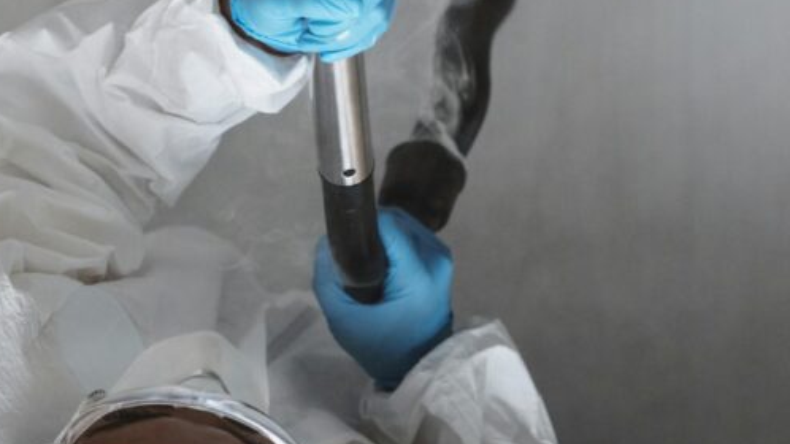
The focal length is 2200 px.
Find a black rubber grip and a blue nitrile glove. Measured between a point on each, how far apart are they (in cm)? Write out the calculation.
Black rubber grip: at (356, 240), depth ≈ 143.5 cm
Blue nitrile glove: at (400, 303), depth ≈ 147.9 cm
Gap across the image ≈ 5.7 cm
Depth gap = 147.9 - 143.5 = 4.4 cm
Total distance = √(gap across the image² + depth gap²) = √(5.7² + 4.4²) = 7.2 cm
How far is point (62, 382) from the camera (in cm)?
132.8
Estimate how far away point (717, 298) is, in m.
1.807
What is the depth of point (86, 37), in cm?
142.1
